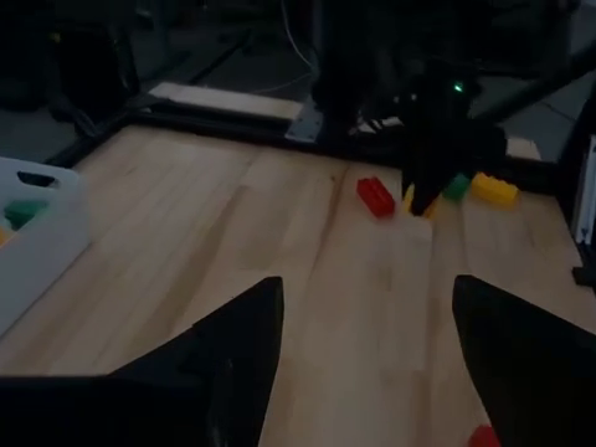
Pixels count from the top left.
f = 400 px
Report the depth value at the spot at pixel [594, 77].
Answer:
49.6 centimeters
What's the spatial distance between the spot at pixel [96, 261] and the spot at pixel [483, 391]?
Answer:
47.7 centimeters
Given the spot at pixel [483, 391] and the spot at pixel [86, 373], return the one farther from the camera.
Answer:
the spot at pixel [86, 373]
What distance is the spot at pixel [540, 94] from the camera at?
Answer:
52.0 centimeters
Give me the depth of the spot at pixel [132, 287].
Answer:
44.7 centimeters
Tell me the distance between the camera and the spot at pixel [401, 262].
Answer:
48.2 centimeters
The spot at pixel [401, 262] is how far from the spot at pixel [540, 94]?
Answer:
30.6 centimeters
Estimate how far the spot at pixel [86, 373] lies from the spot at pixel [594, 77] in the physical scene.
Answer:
67.6 centimeters
